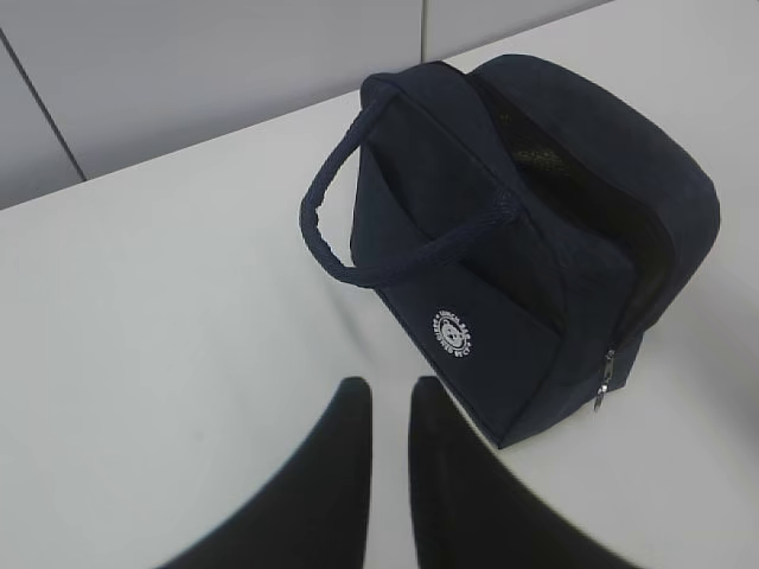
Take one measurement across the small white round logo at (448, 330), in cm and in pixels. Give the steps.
Actual size ≈ 3.4 cm
Endpoints: (435, 314), (469, 354)
Size in the image = √((469 − 435)² + (354 − 314)²) = 52 px
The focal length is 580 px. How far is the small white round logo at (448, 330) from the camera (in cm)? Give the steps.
Depth = focal length × actual size ÷ size in the image = 580 × 3.4 ÷ 52 = 37.9 cm
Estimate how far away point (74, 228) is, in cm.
54.8
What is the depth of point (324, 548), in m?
0.06
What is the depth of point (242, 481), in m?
0.41
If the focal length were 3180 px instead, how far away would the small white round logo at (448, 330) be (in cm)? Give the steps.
Depth = focal length × actual size ÷ size in the image = 3180 × 3.4 ÷ 52 = 207.9 cm
